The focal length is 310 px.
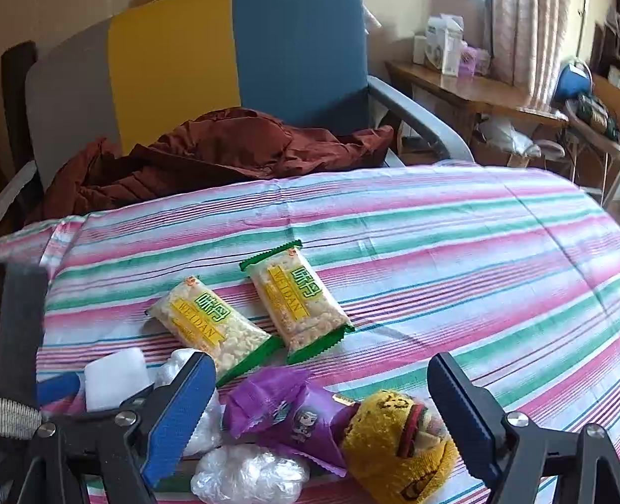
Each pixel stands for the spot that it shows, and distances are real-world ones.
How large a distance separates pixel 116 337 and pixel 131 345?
2.1cm

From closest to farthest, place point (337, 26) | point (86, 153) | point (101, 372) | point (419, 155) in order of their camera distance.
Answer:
point (101, 372) → point (86, 153) → point (337, 26) → point (419, 155)

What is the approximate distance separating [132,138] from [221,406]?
874mm

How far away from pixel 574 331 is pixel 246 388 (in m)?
0.306

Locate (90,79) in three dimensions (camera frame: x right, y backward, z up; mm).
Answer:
(-655, -636, 522)

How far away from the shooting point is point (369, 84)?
809mm

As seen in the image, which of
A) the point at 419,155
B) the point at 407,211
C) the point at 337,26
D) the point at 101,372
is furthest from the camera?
the point at 419,155

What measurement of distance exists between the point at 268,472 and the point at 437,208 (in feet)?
1.086

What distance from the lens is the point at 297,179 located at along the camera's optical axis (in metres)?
0.402

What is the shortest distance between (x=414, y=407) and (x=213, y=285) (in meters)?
0.203

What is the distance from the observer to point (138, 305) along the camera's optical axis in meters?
0.259

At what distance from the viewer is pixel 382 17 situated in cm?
90.9

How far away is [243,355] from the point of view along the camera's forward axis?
0.212m

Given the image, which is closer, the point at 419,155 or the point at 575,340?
the point at 575,340

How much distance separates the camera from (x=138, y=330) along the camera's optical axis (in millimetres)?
239

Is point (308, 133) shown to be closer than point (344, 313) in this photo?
No

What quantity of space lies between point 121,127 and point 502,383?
1.015 meters

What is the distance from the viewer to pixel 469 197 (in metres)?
0.371

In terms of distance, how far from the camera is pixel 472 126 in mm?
730

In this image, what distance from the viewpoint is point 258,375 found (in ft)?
0.569

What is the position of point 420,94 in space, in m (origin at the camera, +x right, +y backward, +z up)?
(0.396, -0.966, 0.577)

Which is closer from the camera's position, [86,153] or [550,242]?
[550,242]

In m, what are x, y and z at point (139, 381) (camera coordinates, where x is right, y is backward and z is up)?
(-0.127, -0.188, -0.093)
